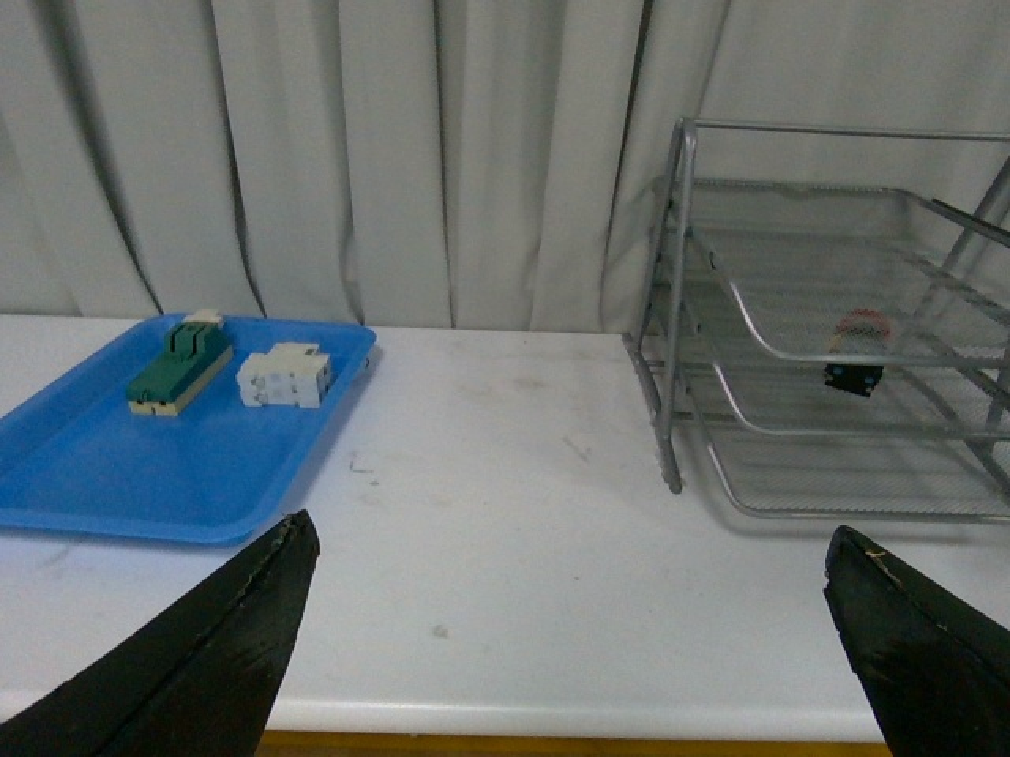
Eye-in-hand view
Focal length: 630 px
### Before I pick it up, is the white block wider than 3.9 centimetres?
Yes

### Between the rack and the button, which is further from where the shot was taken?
The rack

